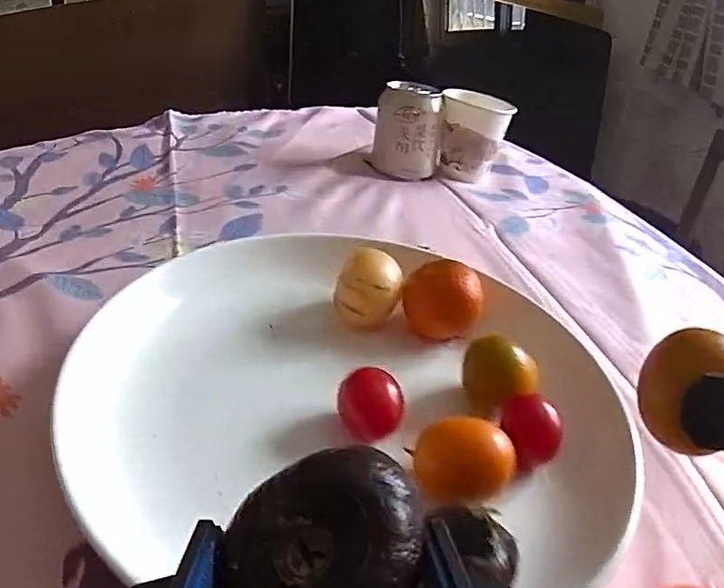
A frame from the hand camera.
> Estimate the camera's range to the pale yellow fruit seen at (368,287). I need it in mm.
292 millimetres
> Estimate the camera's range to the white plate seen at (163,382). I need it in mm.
247 millimetres
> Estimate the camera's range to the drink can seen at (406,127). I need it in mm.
518 millimetres
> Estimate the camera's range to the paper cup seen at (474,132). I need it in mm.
533 millimetres
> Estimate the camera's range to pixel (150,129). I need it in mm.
571 millimetres
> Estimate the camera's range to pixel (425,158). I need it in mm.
540 millimetres
